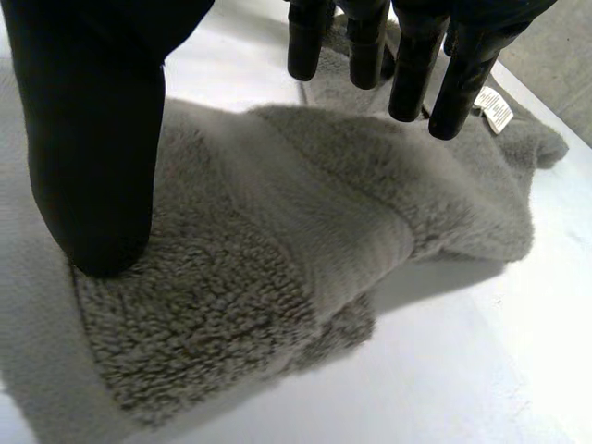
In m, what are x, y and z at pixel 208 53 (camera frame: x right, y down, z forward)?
(-0.070, -0.137, 0.301)

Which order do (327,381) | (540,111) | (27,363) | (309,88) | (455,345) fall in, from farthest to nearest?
(540,111) > (309,88) > (455,345) > (327,381) > (27,363)

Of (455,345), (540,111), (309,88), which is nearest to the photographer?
(455,345)

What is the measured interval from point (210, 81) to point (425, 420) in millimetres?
259

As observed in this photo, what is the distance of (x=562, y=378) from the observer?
0.21 meters

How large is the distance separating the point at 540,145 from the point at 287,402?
0.35 meters

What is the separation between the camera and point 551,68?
625 millimetres

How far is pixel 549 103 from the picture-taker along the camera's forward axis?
0.63 m

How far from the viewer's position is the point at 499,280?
9.53 inches

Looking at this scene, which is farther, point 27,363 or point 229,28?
point 229,28

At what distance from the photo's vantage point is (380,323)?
0.19 m

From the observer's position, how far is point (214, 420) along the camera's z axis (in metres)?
0.14

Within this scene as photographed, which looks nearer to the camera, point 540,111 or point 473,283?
point 473,283

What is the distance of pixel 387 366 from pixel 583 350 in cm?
16.1

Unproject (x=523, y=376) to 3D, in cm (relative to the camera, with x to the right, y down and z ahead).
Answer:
(12.8, 8.8, 20.1)

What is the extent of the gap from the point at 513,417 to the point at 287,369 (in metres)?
0.12

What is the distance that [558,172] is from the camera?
1.425 ft

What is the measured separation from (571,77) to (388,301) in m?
0.65

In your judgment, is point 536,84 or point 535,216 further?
point 536,84

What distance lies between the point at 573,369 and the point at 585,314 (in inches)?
2.56

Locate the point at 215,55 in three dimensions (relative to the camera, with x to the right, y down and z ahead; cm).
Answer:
(-6.4, -13.6, 30.2)

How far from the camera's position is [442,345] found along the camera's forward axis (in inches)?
7.50

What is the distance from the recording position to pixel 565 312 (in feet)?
0.83
